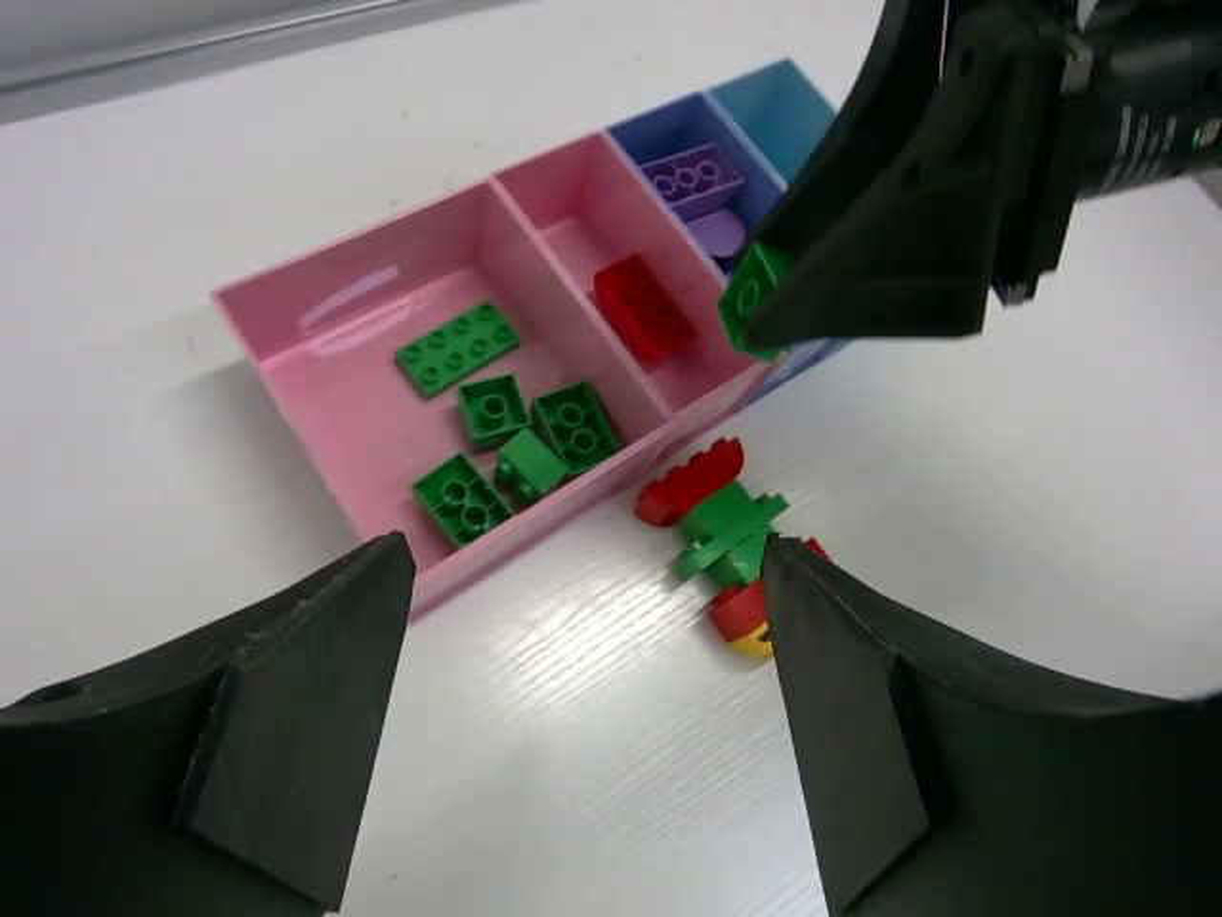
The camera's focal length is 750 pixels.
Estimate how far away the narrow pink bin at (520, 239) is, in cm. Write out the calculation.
Actual size: about 22.9 cm
Opposite edges: (311, 457), (682, 229)
Apparent size = sqrt((682 - 311)^2 + (457 - 229)^2) = 435 px
Depth = focal length * actual size / apparent size = 750 * 22.9 / 435 = 39.5 cm
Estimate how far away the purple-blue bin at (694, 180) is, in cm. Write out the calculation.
Actual size: about 4.1 cm
Opposite edges: (677, 153), (718, 208)
Apparent size = sqrt((718 - 677)^2 + (208 - 153)^2) = 69 px
Depth = focal length * actual size / apparent size = 750 * 4.1 / 69 = 44.6 cm
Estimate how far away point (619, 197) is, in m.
0.430
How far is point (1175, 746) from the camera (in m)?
0.045
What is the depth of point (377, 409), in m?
0.399
